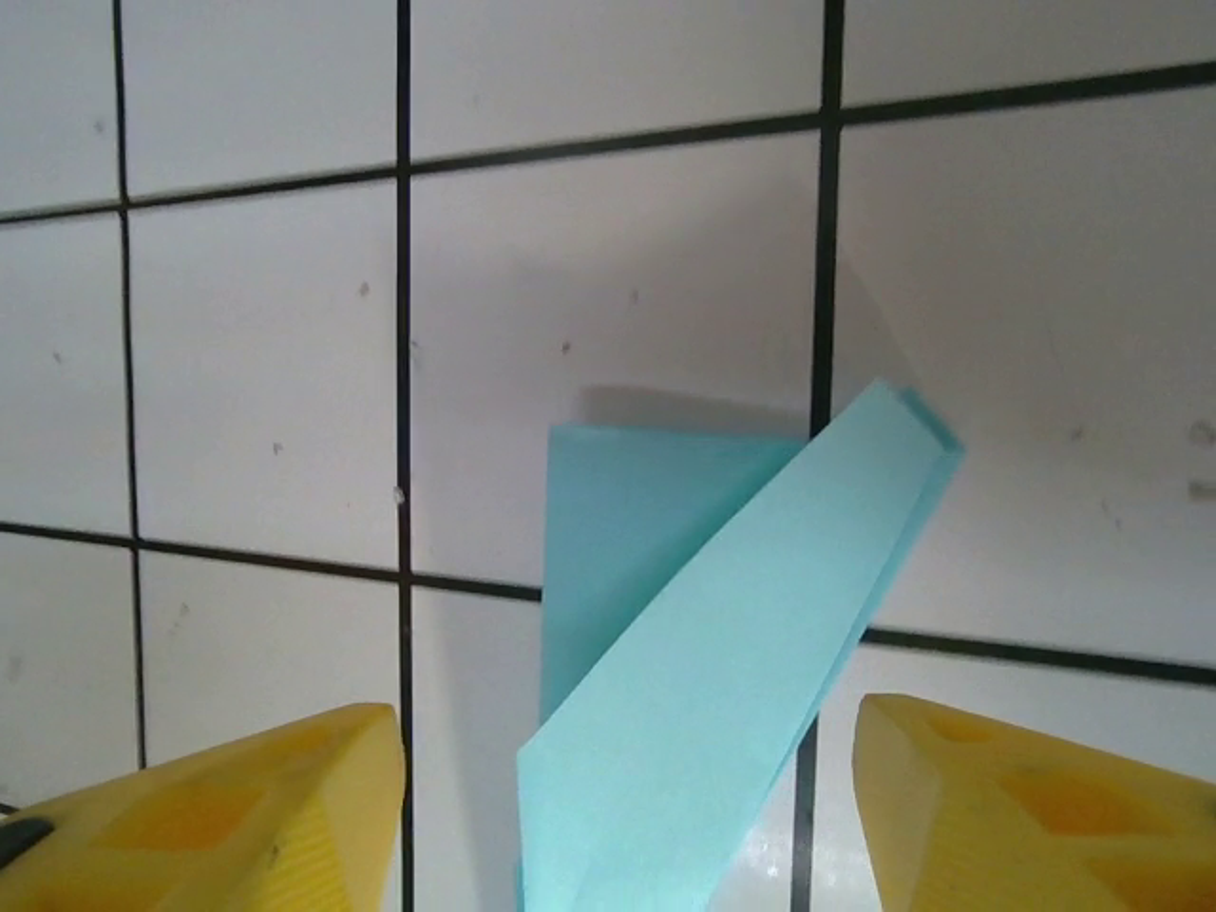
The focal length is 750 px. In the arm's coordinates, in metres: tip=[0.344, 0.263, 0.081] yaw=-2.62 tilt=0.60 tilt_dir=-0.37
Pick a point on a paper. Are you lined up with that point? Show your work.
Paper: at (719, 569)
Where the gripper would land, going straight down: (749, 627)
Error right in the picture ≈ -0.006 m
Error up in the picture ≈ 0.012 m
Picture right, in the arm's axes = (cos(yaw), sin(yaw)) = (cos(-2.62), sin(-2.62)) = (-0.867, -0.498)
Picture up, in the arm's axes = (-sin(yaw), cos(yaw)) = (0.498, -0.867)
Move = error right * picture right + error up * picture up = -0.006 * (-0.867, -0.498) + 0.012 * (0.498, -0.867) = (0.011, -0.007) m
New position = tip + move = (0.344, 0.263) + (0.011, -0.007) = (0.355, 0.256) m
Length of the move = sqrt(0.011^2 + (-0.007)^2) = 0.013 m
Lined up (within 0.02 m)? 0.013 < 0.02, so yes
